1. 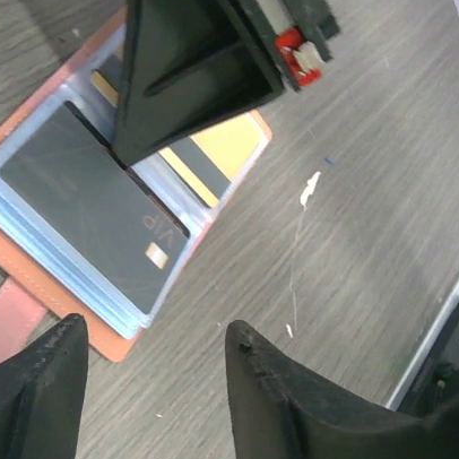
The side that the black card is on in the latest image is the left.
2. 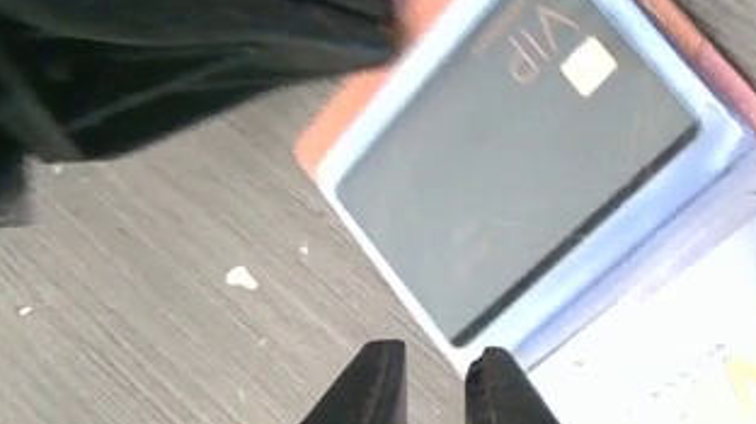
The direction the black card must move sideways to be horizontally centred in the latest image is left.
